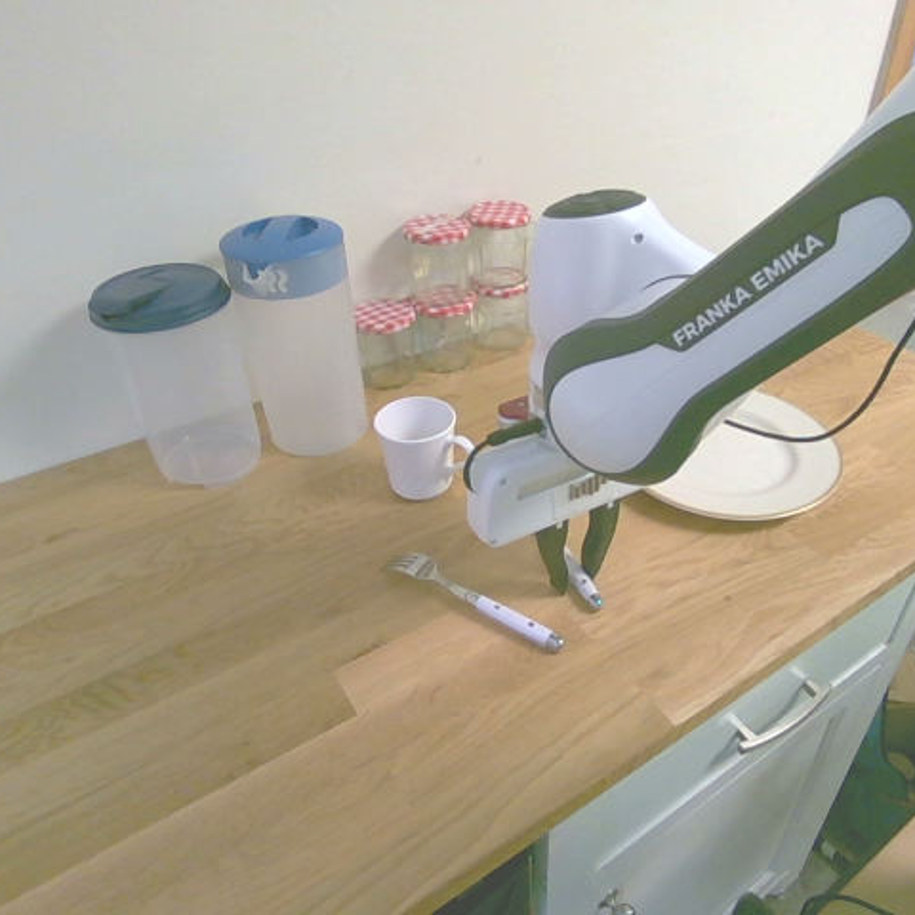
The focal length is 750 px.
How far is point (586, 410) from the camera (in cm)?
41.0
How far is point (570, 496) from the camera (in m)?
0.604
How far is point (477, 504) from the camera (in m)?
0.575
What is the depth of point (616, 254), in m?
0.474
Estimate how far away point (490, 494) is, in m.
0.559
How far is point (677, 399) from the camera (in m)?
0.385
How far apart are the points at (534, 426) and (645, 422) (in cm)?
17.7
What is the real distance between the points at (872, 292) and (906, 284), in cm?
1.3
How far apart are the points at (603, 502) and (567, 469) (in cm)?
5.8
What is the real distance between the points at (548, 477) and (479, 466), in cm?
5.9
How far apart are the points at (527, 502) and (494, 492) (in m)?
0.034
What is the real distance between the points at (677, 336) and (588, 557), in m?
0.356
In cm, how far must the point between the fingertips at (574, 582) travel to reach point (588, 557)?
2.6
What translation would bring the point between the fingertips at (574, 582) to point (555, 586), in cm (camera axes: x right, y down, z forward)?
-1.9, 0.0, -2.2
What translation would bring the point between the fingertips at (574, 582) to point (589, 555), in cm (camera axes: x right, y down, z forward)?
1.4, -2.5, -0.5
